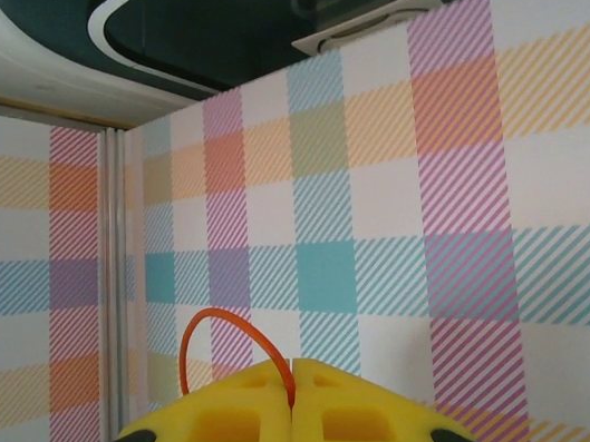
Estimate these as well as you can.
Which lies at the greater depth: pixel [543, 1] or pixel [355, 127]? Reply in plain English. It's pixel [355, 127].
If I'm looking through this camera, how far away is pixel [342, 104]? Roughly is fine. Reply in plain English. 540 millimetres or so.
How far from the camera would you say pixel [521, 88] is? Roughly is fine. Reply in plain English. Roughly 418 millimetres from the viewpoint.
Pixel [543, 1] from pixel [494, 52], distance? Roughly is fine. Reply in plain English. About 57 millimetres, straight-line.
what depth is pixel [494, 52] at
Roughly is fine. Reply in plain English. 432 millimetres from the camera.
please estimate depth for pixel [551, 298]
Roughly is fine. Reply in plain English. About 399 millimetres from the camera.
